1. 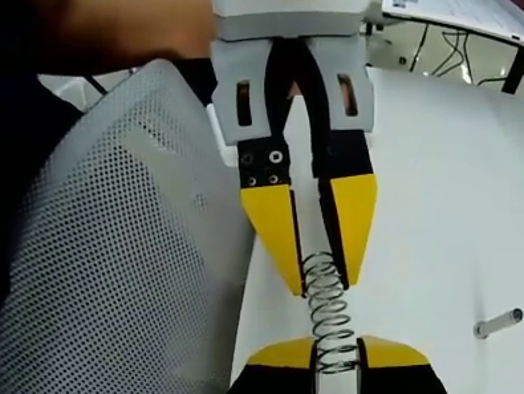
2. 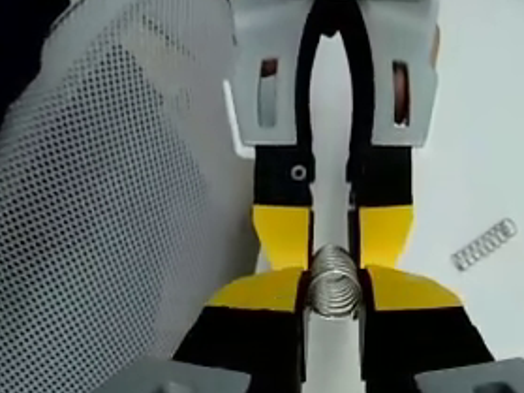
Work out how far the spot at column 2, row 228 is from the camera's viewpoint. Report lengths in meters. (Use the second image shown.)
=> 0.172 m.
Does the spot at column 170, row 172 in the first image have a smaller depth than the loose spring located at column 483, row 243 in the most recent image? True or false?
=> True.
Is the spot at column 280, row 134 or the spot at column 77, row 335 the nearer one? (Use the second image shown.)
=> The spot at column 280, row 134.
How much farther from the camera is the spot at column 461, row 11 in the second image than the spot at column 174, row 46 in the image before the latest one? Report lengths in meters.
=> 0.125 m.
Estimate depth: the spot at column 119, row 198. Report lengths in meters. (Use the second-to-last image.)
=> 0.183 m.
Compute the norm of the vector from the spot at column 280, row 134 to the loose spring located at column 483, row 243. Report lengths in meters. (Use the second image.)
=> 0.198 m.
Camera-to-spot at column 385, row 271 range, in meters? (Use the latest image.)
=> 0.111 m.
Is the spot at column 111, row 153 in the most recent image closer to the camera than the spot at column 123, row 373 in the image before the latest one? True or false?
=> False.
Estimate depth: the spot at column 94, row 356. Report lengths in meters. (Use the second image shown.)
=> 0.215 m.
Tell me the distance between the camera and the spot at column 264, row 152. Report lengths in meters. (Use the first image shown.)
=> 0.121 m.
